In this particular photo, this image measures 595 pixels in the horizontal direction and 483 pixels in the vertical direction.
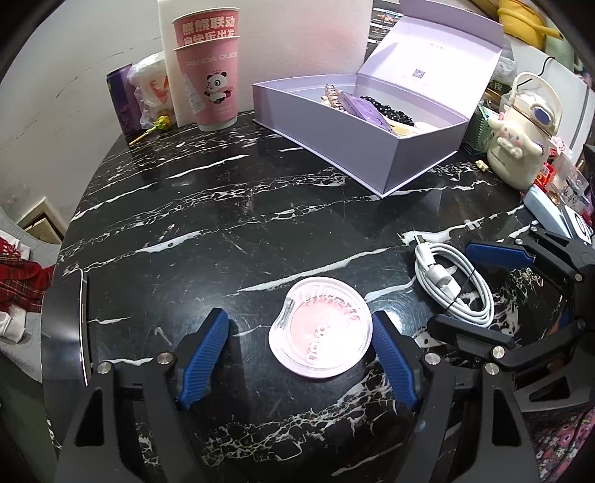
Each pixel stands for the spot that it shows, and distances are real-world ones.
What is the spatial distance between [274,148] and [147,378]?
0.790 ft

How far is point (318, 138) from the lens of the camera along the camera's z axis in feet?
0.70

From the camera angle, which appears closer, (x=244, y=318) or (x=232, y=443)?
(x=232, y=443)

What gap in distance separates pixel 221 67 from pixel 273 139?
12.2cm

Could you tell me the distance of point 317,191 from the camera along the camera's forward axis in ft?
0.62

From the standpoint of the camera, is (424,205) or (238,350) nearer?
(238,350)

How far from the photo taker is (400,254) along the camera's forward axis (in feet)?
0.49

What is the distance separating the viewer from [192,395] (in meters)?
0.06

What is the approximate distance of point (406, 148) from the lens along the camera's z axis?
155mm

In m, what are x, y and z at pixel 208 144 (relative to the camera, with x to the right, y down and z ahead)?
(-0.109, -0.133, 0.247)

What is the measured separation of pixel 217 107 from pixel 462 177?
33.0 centimetres

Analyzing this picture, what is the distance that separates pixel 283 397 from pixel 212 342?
4.6 cm

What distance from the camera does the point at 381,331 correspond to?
0.321 ft

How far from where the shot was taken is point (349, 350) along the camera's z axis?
10.7 centimetres

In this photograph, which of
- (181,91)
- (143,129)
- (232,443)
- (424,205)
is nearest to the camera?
(232,443)

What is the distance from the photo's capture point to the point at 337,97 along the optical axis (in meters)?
0.25

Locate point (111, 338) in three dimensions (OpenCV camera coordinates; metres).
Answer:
(-0.125, 0.059, 0.108)

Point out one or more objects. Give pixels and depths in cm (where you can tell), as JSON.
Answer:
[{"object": "open lilac gift box", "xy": [357, 134], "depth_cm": 17.1}, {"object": "round pink blush compact", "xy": [322, 331], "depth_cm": 11.4}, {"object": "coiled white charging cable", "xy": [457, 282]}, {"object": "black marble table", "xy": [208, 208], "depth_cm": 17.7}]
